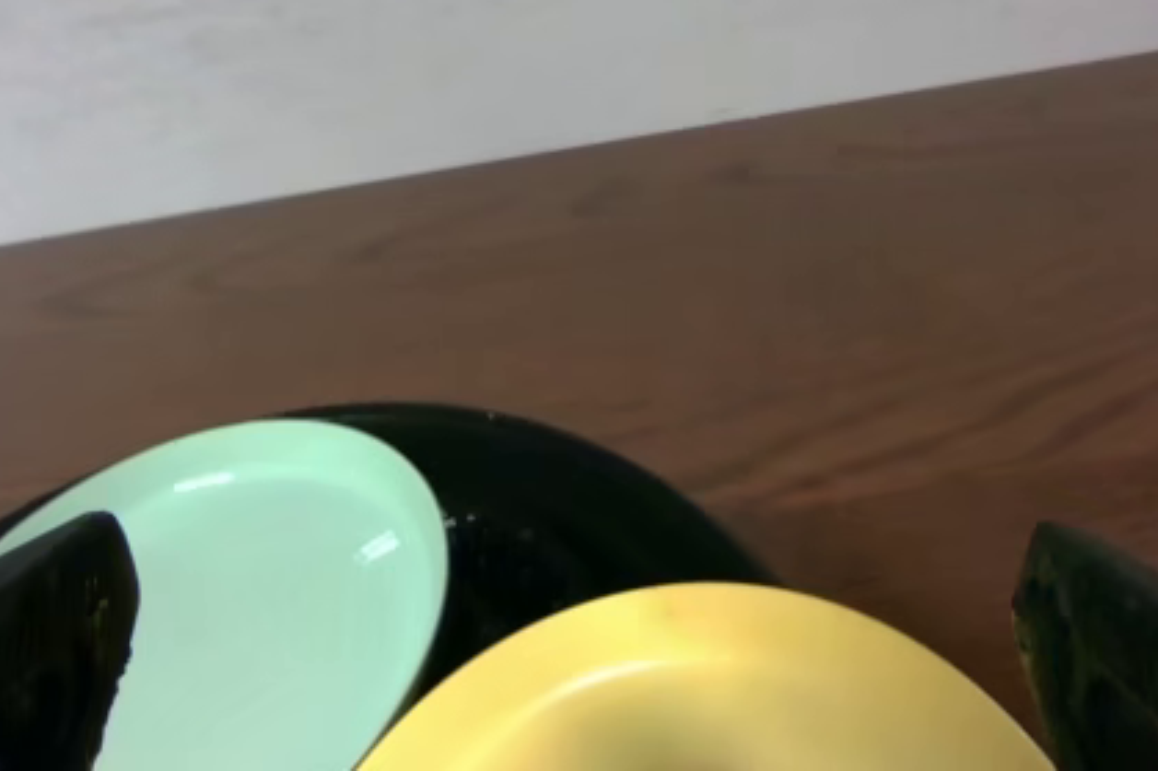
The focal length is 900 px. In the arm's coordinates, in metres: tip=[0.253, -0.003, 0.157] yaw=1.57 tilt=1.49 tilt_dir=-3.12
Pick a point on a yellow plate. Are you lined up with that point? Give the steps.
Yellow plate: pixel (678, 675)
Spot straight below the gripper: below the image
Offset right in the image: about 0.000 m
Offset up in the image: about 0.094 m
Image right, in the arm's axes = (cos(yaw), sin(yaw)) = (cos(1.57), sin(1.57)) = (0.001, 1.000)
Image up, in the arm's axes = (-sin(yaw), cos(yaw)) = (-1.000, 0.001)
Move = offset right * image right + offset up * image up = 0.000 * (0.001, 1.000) + 0.094 * (-1.000, 0.001) = (-0.094, 0.000) m
Goal = tip + move = (0.253, -0.003) + (-0.094, 0.000) = (0.159, -0.003) m
Length of the move = sqrt((-0.094)^2 + 0.000^2) = 0.094 m
Lined up (within 0.02 m)? 0.094 >= 0.02, so no
